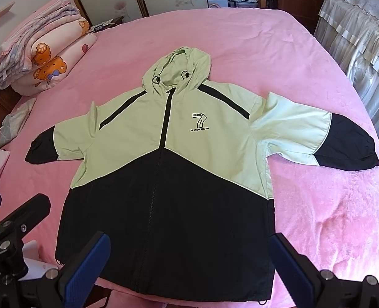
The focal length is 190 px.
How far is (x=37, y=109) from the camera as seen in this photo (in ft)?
2.836

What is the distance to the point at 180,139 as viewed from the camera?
1.678 ft

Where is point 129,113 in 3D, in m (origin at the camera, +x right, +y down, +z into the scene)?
(-0.198, -0.138, 0.606)

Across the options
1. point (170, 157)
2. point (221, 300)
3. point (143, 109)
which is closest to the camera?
point (221, 300)

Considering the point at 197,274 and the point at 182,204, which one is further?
the point at 182,204

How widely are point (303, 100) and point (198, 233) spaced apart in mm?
528

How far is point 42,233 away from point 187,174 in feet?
1.721

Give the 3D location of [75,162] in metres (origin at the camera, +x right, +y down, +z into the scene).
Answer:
(-0.388, 0.017, 0.560)

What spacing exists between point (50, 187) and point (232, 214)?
0.603 metres

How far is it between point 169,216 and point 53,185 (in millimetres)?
452

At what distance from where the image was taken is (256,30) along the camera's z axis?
0.868m

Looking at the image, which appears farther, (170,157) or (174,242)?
(170,157)

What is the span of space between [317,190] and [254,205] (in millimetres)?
178

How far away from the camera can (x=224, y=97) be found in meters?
0.562

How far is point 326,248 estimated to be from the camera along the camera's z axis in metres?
0.311

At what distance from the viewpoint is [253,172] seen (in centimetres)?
42.1

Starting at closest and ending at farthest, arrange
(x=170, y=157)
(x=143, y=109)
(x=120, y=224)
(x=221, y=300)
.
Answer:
(x=221, y=300), (x=120, y=224), (x=170, y=157), (x=143, y=109)

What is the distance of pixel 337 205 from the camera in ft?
1.163

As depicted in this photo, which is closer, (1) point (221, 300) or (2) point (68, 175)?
(1) point (221, 300)

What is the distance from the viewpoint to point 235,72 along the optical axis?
2.119ft

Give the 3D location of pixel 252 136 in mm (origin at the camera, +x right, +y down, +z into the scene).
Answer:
(161, -46, 466)

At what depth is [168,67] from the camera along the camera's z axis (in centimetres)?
67.9

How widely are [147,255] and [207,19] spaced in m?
1.361
